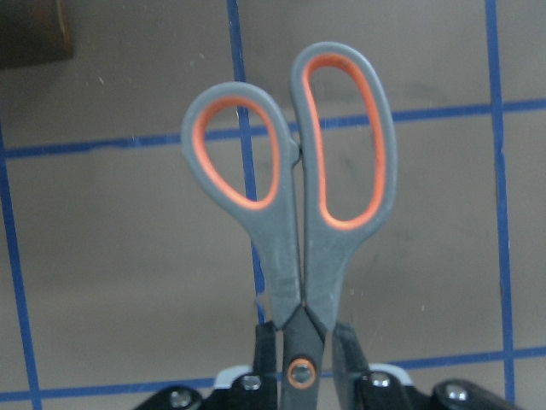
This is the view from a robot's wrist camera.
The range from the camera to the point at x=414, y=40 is 0.37 meters.
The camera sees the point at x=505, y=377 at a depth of 0.39 meters.
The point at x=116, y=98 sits 0.37 meters from the camera.
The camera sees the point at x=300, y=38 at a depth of 0.37 meters.
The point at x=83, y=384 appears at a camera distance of 0.40 meters.
